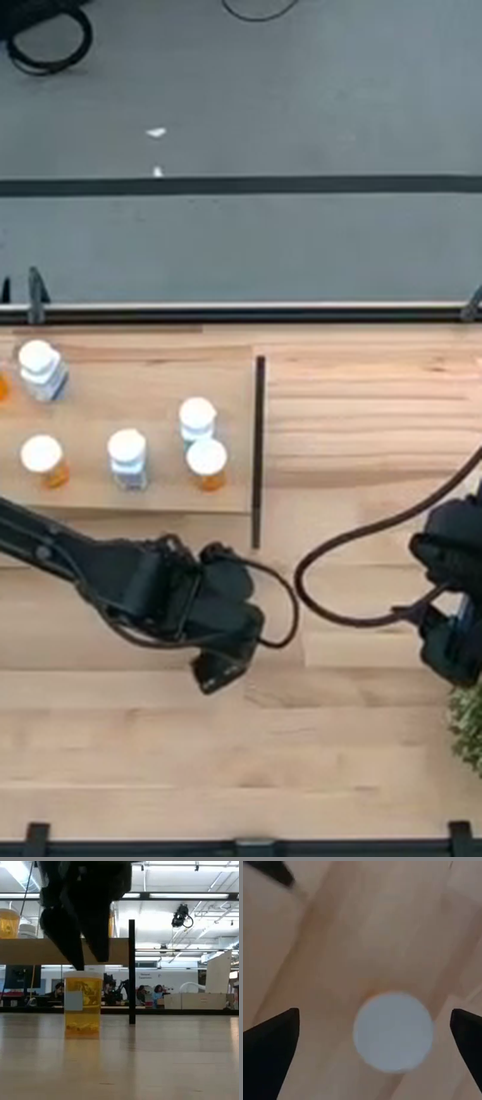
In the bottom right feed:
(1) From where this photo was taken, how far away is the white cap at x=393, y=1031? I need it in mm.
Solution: 121 millimeters or so.
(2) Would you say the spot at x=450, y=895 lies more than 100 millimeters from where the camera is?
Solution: Yes
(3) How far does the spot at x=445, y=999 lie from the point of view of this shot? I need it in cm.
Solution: It's about 19.0 centimeters away.
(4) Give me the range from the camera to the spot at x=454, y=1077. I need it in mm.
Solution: It's 192 millimeters away.
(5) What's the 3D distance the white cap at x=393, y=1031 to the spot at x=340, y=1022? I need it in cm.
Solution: ~7.7 centimeters
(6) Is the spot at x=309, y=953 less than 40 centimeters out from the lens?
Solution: Yes
